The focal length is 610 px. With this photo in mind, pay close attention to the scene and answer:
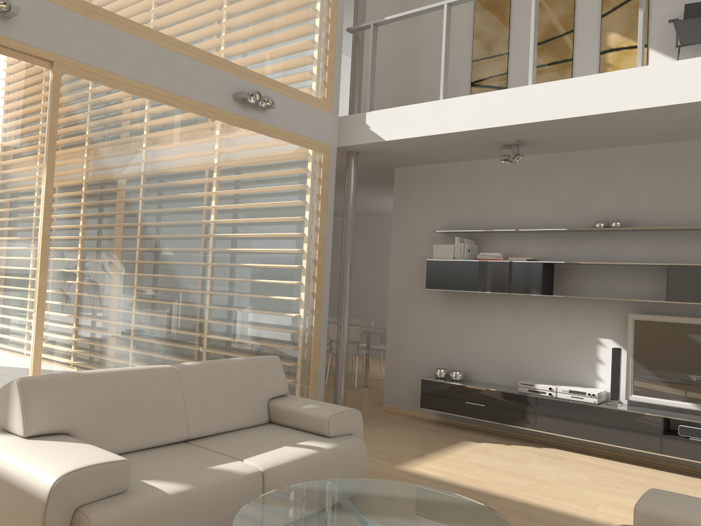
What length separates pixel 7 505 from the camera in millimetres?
2518

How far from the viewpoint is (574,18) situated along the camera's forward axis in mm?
5693

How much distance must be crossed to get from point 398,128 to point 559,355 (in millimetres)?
2555

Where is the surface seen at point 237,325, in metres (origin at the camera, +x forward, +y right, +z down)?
(4.97, -0.93, 0.51)

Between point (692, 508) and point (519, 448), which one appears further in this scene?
point (519, 448)

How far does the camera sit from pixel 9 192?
3589 mm

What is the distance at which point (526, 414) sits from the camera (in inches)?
214

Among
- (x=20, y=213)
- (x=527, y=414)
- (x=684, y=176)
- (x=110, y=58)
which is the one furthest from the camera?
(x=527, y=414)

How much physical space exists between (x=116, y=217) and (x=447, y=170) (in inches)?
140

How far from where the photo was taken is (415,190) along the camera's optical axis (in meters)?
6.66

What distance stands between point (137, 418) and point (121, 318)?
1.11 m

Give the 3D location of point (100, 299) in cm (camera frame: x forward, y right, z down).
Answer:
(403, -166, 24)

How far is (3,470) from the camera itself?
2598mm

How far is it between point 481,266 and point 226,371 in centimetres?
292

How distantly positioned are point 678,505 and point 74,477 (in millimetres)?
2382

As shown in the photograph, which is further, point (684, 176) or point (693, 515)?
point (684, 176)

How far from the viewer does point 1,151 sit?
3548 mm

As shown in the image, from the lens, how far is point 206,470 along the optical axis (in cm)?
296

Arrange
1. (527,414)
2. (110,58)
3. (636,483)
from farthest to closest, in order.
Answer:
(527,414)
(636,483)
(110,58)

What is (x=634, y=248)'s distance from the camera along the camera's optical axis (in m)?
5.25

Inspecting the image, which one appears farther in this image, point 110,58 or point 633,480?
point 633,480

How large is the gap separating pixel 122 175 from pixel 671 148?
439 centimetres

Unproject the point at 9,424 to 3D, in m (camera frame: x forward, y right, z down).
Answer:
(2.89, -1.62, 0.77)
